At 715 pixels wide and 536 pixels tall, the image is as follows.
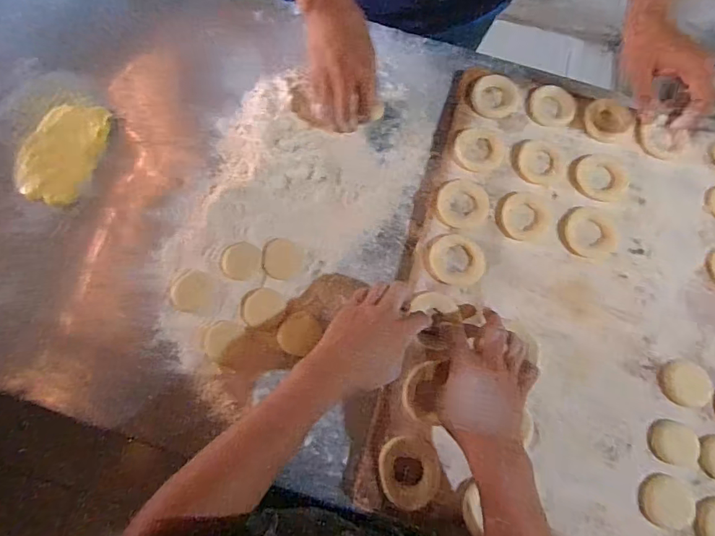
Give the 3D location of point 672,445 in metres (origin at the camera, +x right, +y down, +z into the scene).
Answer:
(0.347, 0.194, 0.540)

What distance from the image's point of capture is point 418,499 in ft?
1.680

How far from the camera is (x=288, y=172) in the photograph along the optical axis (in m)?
0.593

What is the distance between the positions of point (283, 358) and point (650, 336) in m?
0.440

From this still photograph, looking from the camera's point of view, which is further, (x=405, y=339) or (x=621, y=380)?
(x=621, y=380)

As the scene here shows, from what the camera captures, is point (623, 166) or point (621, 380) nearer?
point (621, 380)

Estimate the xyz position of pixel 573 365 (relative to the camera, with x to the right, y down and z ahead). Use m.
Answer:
(0.252, 0.112, 0.559)

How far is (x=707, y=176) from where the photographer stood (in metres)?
0.631

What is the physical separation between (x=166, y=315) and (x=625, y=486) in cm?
55.4

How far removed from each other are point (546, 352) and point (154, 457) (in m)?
0.468

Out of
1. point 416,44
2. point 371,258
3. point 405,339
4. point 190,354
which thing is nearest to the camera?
point 405,339

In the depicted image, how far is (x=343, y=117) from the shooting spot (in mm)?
580

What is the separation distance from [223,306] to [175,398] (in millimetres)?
119

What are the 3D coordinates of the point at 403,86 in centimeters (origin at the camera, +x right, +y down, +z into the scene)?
(6.6, -26.7, 65.6)

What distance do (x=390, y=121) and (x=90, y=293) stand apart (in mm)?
466

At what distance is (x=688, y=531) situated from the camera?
523 mm

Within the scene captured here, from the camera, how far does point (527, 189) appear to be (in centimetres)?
60.6

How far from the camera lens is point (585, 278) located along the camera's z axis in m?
0.580

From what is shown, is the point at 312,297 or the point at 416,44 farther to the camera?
the point at 416,44

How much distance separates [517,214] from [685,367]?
25.9 cm

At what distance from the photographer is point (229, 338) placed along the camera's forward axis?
0.543 m

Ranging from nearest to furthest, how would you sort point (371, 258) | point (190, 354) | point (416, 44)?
point (190, 354) → point (371, 258) → point (416, 44)

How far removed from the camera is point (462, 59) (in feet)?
2.192
